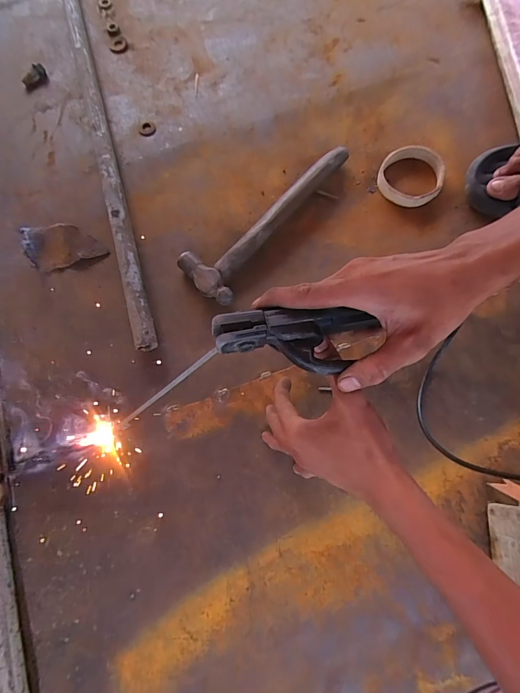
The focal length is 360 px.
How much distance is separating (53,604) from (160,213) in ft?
1.577

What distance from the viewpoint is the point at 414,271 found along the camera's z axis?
255 millimetres

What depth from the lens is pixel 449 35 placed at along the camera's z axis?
571 mm

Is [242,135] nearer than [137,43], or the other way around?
[242,135]

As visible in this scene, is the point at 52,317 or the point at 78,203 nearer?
the point at 52,317

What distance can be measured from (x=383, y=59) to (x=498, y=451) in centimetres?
59.3

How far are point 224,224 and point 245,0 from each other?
427mm

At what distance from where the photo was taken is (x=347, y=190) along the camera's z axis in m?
0.510

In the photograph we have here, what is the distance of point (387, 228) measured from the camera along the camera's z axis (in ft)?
1.626

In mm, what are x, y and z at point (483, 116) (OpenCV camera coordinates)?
(331, -342, 529)

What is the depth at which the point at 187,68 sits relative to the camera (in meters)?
0.580

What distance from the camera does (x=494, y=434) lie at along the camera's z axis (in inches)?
16.20

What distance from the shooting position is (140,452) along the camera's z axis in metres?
0.417

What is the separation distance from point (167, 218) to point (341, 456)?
1.317 feet

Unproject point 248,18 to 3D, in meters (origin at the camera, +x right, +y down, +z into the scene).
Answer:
(-0.019, -0.542, 0.594)

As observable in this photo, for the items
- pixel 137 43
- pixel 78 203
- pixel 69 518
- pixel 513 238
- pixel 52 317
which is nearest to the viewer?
pixel 513 238

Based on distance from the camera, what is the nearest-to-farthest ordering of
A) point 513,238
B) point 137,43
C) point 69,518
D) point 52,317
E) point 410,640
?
point 513,238 → point 410,640 → point 69,518 → point 52,317 → point 137,43

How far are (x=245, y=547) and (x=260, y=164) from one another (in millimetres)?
501

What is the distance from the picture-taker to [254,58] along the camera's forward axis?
22.64 inches

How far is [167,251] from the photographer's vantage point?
499 mm

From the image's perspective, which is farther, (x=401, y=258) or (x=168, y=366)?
(x=168, y=366)

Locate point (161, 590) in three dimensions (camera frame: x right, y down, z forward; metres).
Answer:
(-0.102, 0.254, 0.379)

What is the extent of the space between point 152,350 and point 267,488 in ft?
0.706
